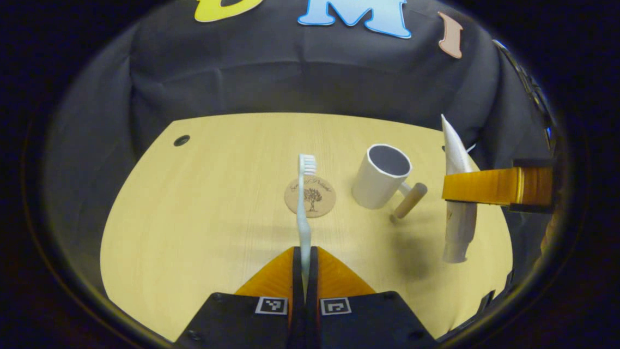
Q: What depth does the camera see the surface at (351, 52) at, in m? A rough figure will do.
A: 0.52
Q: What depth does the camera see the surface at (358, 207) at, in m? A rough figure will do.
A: 0.33
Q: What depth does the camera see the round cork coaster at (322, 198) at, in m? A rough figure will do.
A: 0.34
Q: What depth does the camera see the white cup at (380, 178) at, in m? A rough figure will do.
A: 0.27
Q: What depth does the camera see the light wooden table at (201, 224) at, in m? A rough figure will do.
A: 0.27
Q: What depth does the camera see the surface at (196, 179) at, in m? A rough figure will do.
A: 0.34
